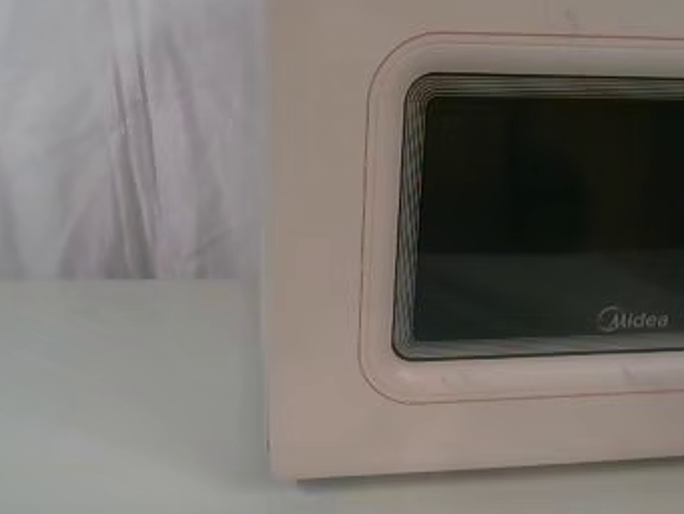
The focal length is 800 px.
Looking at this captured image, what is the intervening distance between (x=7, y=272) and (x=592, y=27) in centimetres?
55.8

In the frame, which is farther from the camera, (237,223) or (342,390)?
(237,223)

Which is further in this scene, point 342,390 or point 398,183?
point 342,390

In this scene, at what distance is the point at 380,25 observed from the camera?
29.4 centimetres

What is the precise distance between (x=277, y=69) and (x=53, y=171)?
436mm

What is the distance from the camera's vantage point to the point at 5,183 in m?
0.67

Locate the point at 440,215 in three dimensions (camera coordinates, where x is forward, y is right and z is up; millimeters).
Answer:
(333, 41, 17)

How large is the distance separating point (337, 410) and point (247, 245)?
1.214 feet

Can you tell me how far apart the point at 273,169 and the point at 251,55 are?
0.37 m

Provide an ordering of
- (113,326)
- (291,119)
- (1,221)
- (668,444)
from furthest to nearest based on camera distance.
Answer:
(1,221)
(113,326)
(668,444)
(291,119)

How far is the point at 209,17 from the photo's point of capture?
0.64 metres

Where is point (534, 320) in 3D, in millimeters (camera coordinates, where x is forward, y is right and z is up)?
(359, 88, -29)

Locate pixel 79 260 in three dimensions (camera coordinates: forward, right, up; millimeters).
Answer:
(699, -228, -3)

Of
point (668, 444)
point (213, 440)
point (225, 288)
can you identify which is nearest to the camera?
point (668, 444)

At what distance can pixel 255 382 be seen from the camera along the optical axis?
0.49 metres

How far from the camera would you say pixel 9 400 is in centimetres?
46.7

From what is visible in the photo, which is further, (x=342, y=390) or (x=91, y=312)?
(x=91, y=312)

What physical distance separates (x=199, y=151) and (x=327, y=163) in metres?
0.39

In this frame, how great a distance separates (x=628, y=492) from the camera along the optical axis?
38.1cm

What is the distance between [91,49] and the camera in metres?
0.64

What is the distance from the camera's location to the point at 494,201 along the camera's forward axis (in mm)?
334

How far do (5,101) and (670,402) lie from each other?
54.8 centimetres

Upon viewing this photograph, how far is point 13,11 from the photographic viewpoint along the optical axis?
631 millimetres
